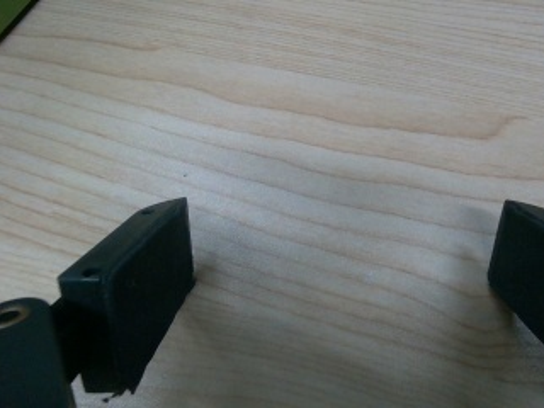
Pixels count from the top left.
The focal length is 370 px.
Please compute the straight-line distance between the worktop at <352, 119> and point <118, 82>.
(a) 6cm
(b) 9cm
(b)
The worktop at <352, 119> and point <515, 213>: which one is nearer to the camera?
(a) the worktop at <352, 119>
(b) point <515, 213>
(b)
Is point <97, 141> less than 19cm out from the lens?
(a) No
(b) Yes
(b)
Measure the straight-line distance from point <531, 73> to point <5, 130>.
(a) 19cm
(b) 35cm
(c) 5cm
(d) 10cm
(a)
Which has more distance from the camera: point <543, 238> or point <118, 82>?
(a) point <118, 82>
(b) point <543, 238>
(a)
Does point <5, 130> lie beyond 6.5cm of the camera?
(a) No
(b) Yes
(b)
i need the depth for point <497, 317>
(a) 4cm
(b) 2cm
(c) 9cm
(c)
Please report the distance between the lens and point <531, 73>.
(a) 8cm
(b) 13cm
(b)
